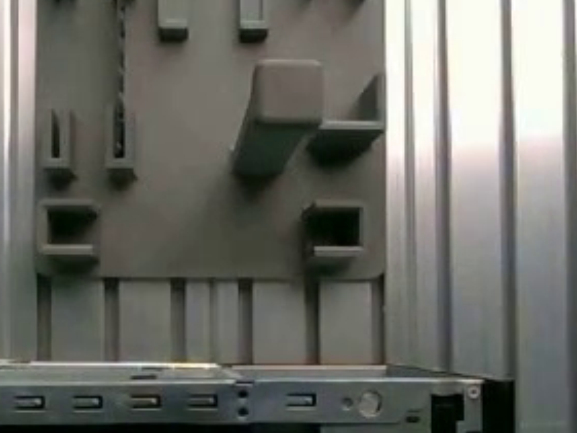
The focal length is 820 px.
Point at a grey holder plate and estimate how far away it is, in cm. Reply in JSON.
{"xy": [179, 171], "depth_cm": 47.7}
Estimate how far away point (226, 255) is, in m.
0.477
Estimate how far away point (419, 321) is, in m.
0.485
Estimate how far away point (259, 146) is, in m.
0.398
